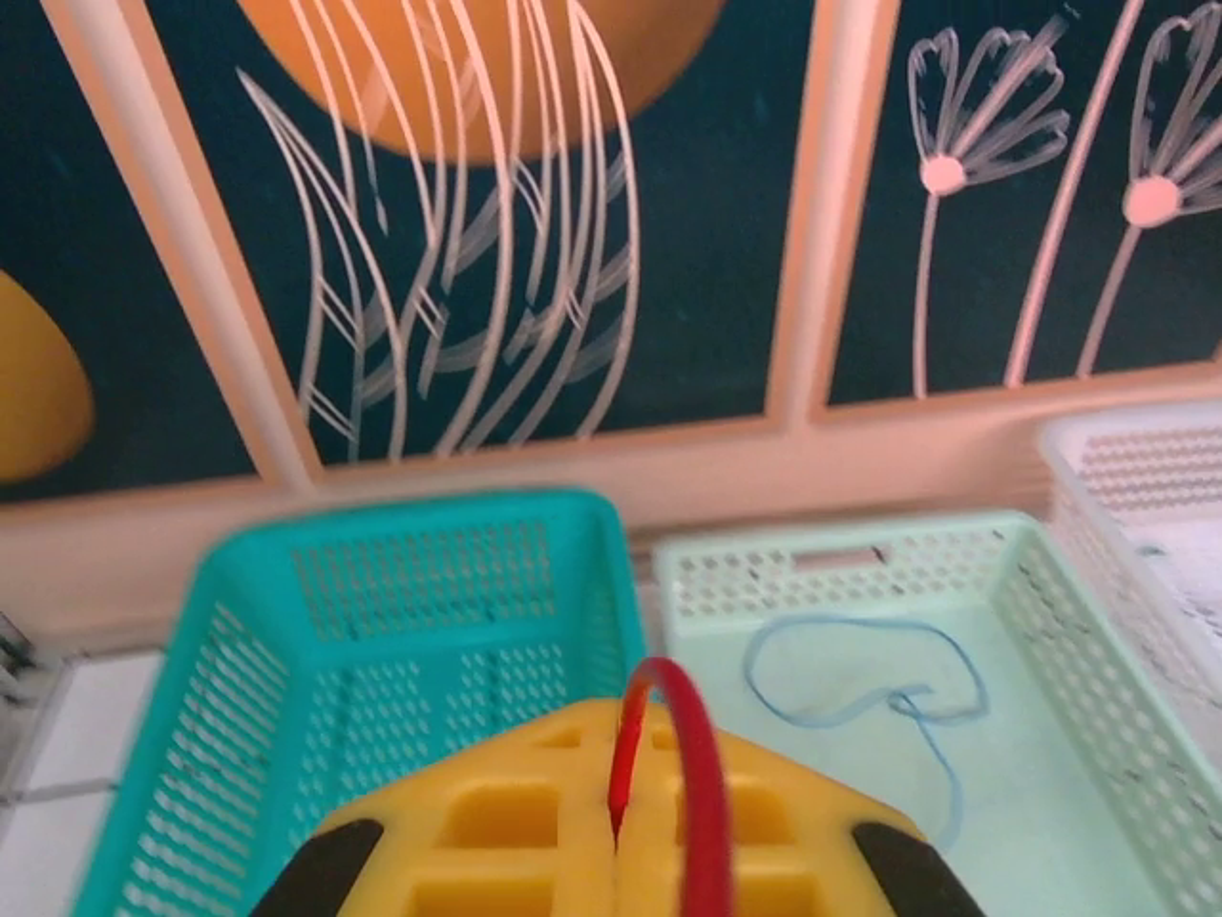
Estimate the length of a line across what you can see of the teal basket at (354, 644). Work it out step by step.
Physical size: about 29.7 cm
Edge pixels: (116, 797), (612, 506)
Size in pixels = sqrt((612 - 116)^2 + (797 - 506)^2) = 575 px
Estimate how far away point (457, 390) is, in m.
0.483
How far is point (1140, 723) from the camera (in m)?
0.400
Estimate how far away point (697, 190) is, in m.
0.419
